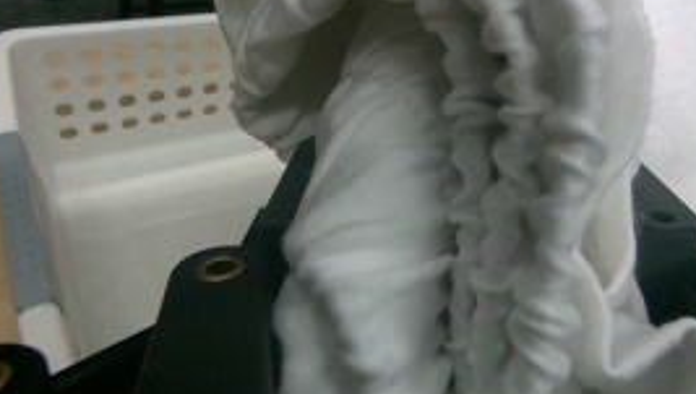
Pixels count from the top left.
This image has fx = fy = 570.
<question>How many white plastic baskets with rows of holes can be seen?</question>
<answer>There is one white plastic basket with rows of holes.</answer>
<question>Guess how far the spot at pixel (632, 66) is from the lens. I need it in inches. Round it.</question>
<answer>The spot at pixel (632, 66) lies at roughly 2in from the camera.</answer>
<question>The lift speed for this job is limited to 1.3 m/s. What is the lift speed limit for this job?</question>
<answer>The lift speed limit is 1.3 m/s.</answer>
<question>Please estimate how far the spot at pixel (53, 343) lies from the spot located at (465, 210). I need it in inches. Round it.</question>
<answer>Going straight from the spot at pixel (53, 343) to the spot located at (465, 210) covers 6in.</answer>
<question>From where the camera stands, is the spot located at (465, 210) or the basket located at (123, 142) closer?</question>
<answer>For the spot located at (465, 210) versus the basket located at (123, 142), closer to the camera is the spot located at (465, 210).</answer>
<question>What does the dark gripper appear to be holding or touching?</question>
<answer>It appears to be touching a bunched-up piece of white fabric.</answer>
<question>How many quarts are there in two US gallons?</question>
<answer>Eight quarts</answer>
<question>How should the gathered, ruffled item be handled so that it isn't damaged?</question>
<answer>Grip it gently and avoid snagging it.</answer>
